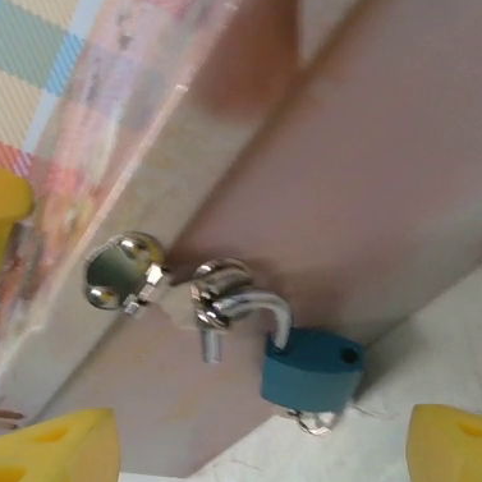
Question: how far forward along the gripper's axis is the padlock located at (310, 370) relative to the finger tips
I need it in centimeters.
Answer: ~2.4 centimeters

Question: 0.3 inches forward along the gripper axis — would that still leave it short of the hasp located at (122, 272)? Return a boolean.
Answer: true

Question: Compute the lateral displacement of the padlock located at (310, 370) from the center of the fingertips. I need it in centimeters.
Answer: 1.2 centimeters right

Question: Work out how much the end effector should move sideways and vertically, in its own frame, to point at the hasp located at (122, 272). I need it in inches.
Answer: 1.1 inches left; 0.9 inches up

